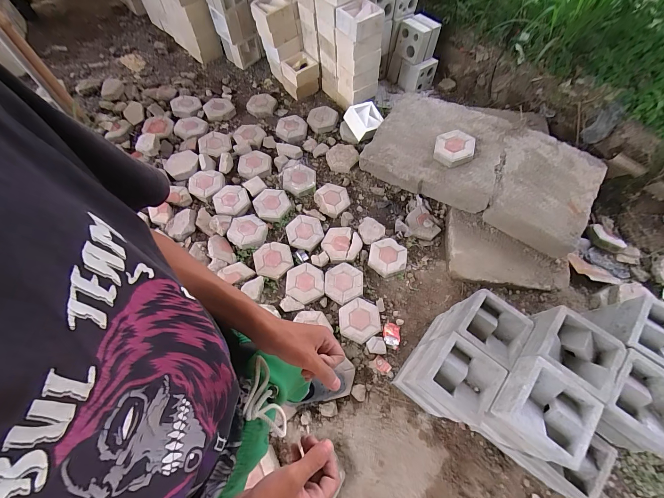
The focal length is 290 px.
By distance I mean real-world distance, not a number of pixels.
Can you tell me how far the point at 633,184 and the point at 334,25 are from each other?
5.969 ft

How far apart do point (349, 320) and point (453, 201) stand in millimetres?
857

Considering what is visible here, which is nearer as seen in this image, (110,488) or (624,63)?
(110,488)

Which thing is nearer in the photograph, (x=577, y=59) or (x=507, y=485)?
(x=507, y=485)

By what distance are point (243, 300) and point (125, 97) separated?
88.93 inches

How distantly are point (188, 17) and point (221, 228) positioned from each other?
4.542 feet

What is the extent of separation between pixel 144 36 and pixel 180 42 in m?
0.28

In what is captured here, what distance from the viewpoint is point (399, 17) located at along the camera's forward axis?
1.89 meters

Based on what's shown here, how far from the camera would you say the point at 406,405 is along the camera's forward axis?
4.262 feet

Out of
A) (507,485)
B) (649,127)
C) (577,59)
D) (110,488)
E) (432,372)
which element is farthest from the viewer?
(577,59)

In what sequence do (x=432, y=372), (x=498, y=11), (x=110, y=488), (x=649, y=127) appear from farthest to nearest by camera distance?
(x=498, y=11) > (x=649, y=127) > (x=432, y=372) > (x=110, y=488)

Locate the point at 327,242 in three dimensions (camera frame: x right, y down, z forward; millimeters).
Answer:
(-27, -34, 1579)

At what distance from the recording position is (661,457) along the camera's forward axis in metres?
1.14

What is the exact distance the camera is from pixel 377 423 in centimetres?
127.1

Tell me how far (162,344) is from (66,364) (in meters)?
0.09

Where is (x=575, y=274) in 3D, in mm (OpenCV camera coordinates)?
(1193, 124, 1433)

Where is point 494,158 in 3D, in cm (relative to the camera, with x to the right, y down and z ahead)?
(83.1, -46.3, 149.1)

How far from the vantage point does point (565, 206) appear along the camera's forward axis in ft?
4.48

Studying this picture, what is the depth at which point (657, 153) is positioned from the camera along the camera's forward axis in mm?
1476

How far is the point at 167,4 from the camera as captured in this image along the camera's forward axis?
6.032 ft

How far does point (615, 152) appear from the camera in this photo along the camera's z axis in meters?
1.60

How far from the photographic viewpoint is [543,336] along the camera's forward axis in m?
0.91

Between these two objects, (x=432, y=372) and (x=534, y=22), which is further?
(x=534, y=22)
